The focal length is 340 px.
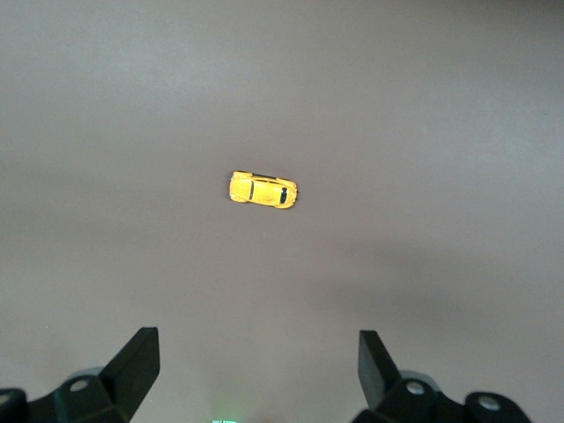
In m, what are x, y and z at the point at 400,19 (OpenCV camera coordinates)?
(0.173, -0.287, 0.502)

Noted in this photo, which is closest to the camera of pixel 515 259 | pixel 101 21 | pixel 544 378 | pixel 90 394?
pixel 90 394

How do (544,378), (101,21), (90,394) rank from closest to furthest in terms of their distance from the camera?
(90,394)
(101,21)
(544,378)

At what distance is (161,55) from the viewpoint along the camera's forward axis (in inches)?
20.49

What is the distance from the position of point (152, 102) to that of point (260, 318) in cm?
40.5

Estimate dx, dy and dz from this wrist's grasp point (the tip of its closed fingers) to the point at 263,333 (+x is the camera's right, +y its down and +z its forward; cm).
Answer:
(-2.7, 15.8, 45.1)

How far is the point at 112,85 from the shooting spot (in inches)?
20.91

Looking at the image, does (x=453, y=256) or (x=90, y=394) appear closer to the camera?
(x=90, y=394)

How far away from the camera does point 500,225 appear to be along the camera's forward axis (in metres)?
0.562

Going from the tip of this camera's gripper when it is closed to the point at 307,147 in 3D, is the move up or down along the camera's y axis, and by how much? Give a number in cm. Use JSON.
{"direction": "up", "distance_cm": 16.4}

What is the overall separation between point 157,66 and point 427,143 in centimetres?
44.0

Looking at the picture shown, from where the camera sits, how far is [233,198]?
54.7cm

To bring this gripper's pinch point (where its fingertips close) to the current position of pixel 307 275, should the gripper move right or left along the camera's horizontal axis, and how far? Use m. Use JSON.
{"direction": "right", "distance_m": 0.050}

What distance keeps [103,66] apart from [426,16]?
1.631 ft

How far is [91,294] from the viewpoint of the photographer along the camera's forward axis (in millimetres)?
606

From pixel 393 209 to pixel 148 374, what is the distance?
0.488m

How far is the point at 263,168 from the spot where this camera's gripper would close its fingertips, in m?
0.411

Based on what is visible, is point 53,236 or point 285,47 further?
point 53,236

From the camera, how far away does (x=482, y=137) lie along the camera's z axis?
534 mm

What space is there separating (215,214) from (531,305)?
570 mm

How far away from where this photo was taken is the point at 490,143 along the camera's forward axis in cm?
53.5

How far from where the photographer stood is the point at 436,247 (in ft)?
1.879

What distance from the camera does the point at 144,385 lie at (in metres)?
0.133

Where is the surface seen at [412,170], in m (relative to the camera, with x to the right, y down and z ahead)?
(0.207, -0.068, 0.547)

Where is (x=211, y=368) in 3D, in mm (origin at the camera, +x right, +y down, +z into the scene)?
(-135, 291, 633)

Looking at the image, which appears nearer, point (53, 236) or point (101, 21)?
point (101, 21)

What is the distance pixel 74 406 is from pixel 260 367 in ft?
1.912
